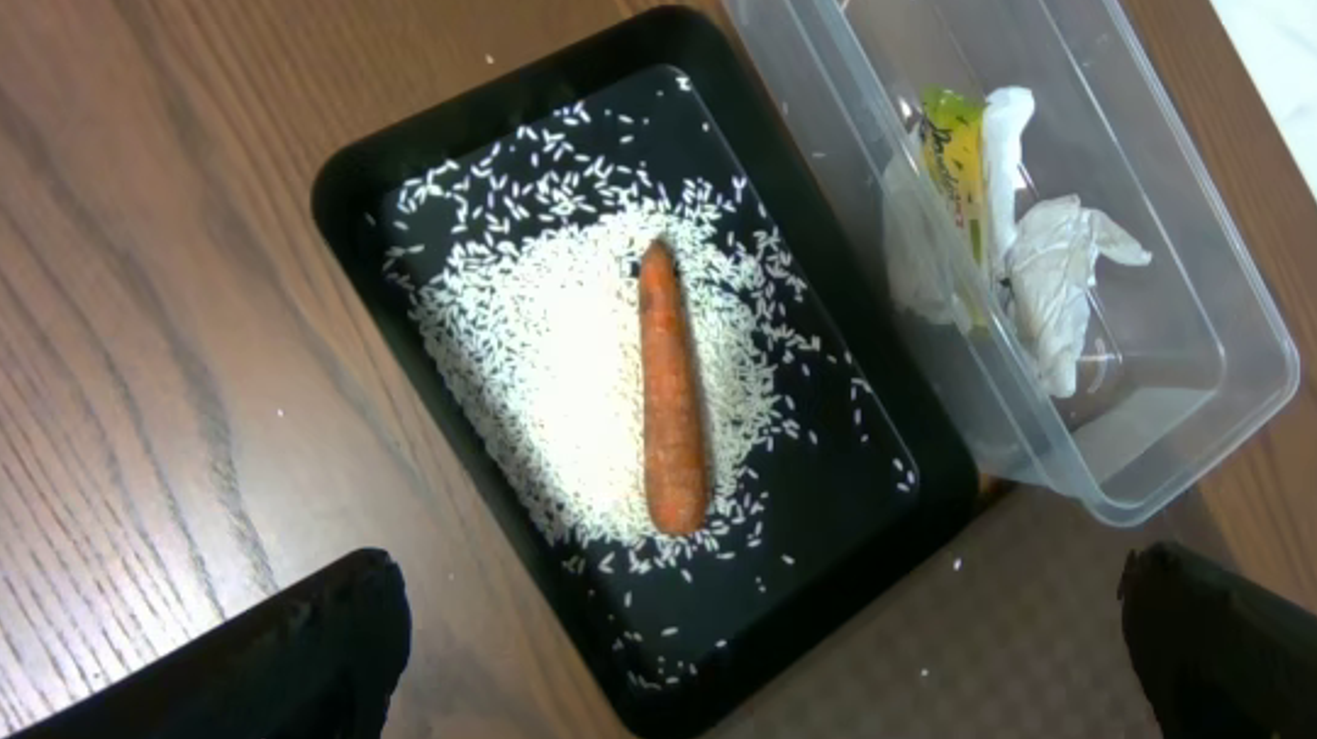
In the real world, how wide is the black tray at 859,523? A rough figure will do.
About 20 cm across.
From where this photo was taken, how far away is the black tray at 859,523? A rough figure will do.
I'd estimate 39 cm.
Let me know the length of the black tray at 859,523. A rough figure will do.
I'd say 28 cm.
